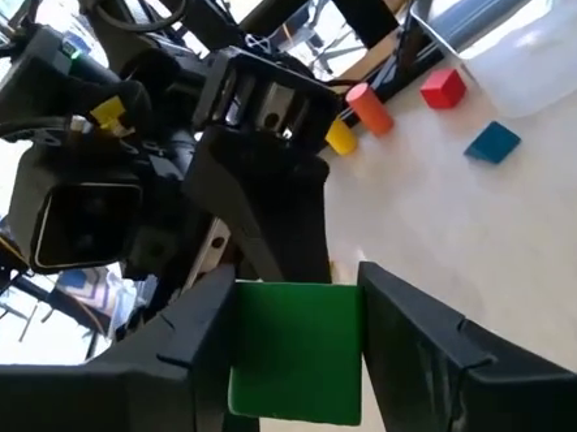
The point at <255, 90> — depth in mm? Number only. Answer: 161
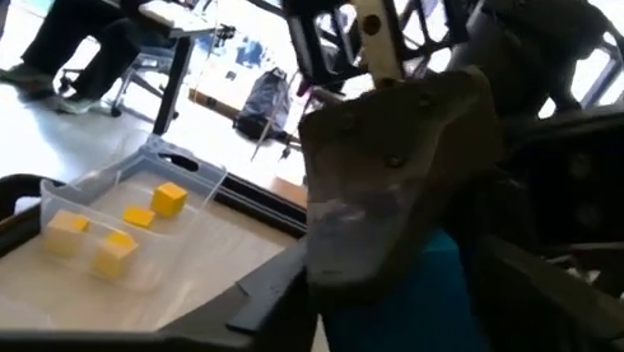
The point at <45, 109> — depth in mm? Number only. Answer: 2316
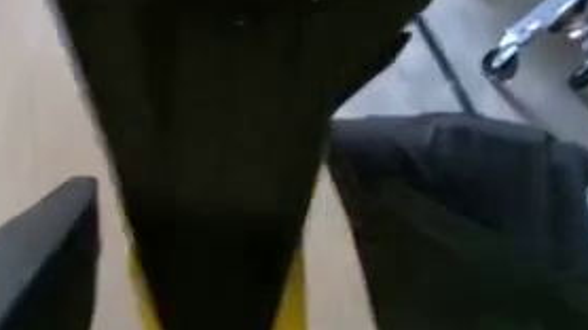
The point at <491, 218> — depth in mm? Number only. Answer: 765
